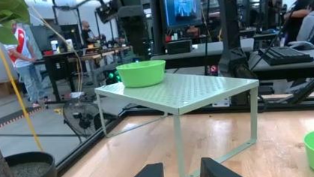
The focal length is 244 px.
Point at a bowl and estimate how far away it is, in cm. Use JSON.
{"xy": [141, 71], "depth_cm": 53.4}
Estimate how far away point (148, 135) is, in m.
0.639
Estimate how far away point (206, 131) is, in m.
0.614
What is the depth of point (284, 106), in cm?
67.9
